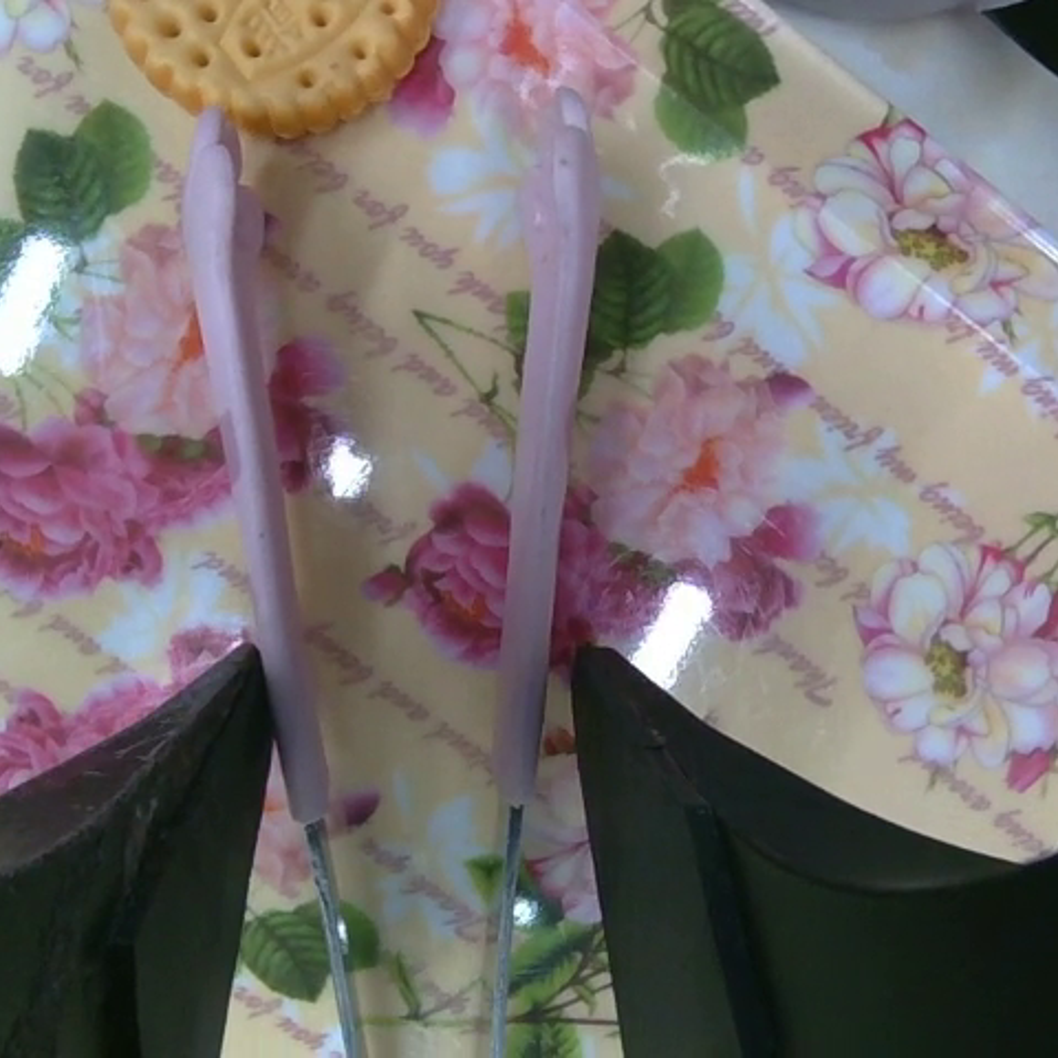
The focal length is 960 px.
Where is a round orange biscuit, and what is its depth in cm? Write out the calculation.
Pixel: (281, 60)
Edge pixels: (142, 69), (408, 69)
Size in the image = 408 - 142 = 266 px
Real size ≈ 3.8 cm
Depth = focal length * real size / size in the image = 960 * 3.8 / 266 = 13.7 cm
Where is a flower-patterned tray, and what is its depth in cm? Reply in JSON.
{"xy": [964, 545], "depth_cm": 15.2}
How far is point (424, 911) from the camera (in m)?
0.158
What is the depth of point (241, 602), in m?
0.151
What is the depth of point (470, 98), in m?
0.143
